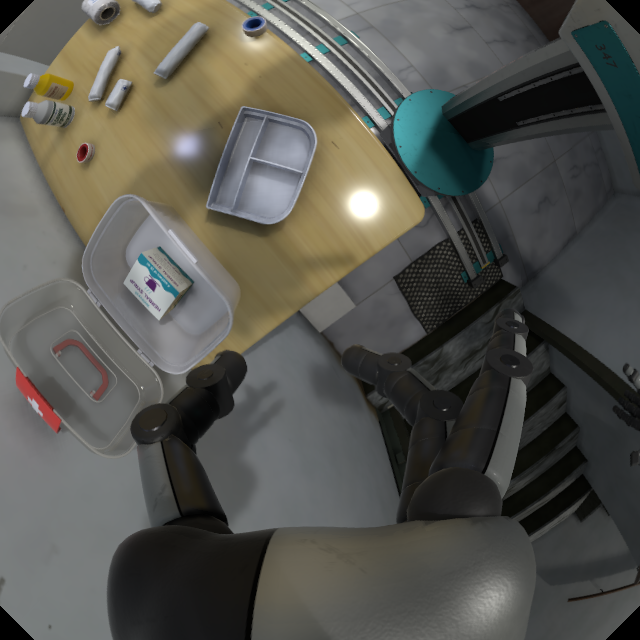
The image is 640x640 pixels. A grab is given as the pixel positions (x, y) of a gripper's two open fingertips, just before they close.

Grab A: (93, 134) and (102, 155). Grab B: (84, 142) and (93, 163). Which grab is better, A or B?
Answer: B

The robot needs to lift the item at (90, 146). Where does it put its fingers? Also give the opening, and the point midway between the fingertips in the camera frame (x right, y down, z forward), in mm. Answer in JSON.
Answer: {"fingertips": [[83, 168], [92, 137]], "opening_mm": 54, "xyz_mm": [-373, -268, 231]}

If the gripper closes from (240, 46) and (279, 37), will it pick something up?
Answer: No

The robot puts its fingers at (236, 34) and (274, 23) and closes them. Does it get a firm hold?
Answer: Yes

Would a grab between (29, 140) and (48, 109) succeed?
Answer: No

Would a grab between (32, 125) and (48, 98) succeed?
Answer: Yes

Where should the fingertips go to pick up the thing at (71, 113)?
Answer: [[31, 125], [49, 97]]

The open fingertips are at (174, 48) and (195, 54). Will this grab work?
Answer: Yes

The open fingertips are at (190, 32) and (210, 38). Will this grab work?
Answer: Yes

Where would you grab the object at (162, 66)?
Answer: [[165, 54], [195, 62]]

